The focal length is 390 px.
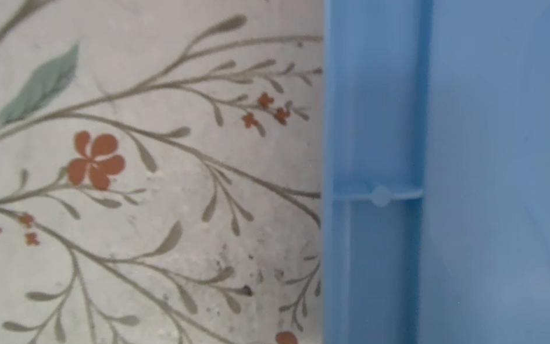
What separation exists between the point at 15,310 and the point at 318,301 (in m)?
0.087

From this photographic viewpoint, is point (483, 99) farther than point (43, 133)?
No

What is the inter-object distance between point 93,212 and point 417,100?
0.093m

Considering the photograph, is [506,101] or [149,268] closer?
[506,101]

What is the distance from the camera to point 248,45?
104 millimetres

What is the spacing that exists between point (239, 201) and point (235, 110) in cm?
2.4

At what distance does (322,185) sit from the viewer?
10.6 centimetres

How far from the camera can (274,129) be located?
10.6cm

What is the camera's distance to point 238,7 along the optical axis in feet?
0.340

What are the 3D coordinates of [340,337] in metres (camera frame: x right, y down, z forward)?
(0.019, 0.043, 0.106)

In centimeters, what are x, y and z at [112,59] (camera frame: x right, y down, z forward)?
(-4.2, -2.8, 11.0)

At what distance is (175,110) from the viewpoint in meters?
0.109

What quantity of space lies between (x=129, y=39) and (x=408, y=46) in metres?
0.073

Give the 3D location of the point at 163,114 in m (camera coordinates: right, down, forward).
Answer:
(-0.029, -0.015, 0.110)

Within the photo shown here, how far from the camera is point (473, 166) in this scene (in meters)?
0.096

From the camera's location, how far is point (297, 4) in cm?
10.1

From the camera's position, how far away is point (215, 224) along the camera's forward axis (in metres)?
0.112

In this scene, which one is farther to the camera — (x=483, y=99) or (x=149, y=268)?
(x=149, y=268)

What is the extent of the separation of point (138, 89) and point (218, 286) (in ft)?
0.181

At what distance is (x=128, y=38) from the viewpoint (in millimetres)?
108

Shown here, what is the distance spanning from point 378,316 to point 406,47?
68 millimetres
